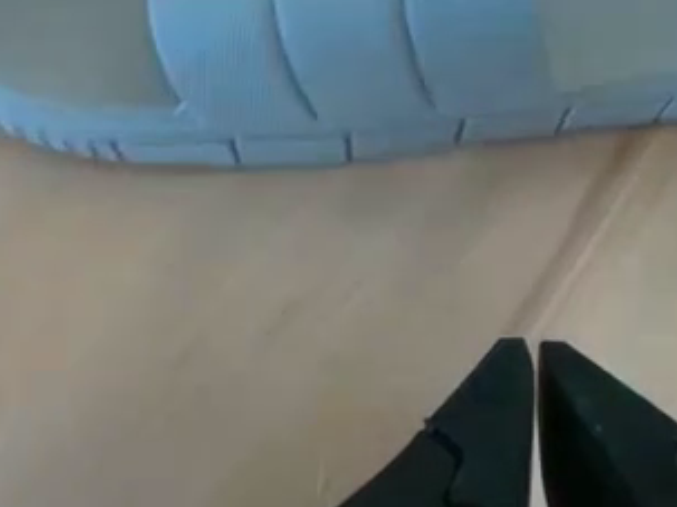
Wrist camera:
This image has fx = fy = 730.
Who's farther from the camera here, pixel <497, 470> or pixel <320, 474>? pixel <320, 474>
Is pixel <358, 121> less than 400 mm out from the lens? Yes.
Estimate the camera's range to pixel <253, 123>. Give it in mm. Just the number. 157
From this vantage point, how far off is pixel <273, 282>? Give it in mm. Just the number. 169
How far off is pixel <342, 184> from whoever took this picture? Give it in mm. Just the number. 176
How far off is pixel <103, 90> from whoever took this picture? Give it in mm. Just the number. 165
